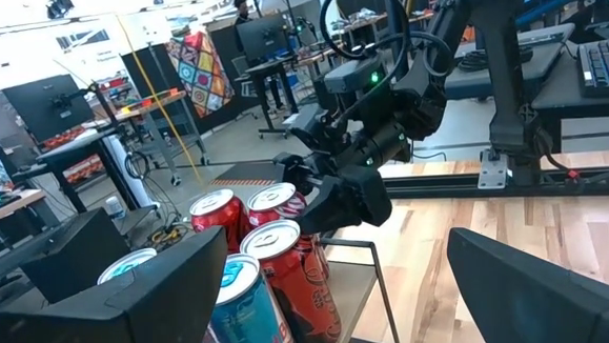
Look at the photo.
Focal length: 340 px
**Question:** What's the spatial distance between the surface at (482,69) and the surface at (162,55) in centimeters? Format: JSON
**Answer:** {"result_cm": 514}

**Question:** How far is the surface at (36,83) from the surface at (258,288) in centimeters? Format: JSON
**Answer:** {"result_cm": 322}

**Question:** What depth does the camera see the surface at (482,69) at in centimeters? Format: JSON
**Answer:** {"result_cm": 104}

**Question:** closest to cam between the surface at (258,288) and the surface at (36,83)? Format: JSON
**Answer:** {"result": "surface at (258,288)"}

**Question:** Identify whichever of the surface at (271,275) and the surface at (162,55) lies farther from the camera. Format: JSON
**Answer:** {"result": "surface at (162,55)"}

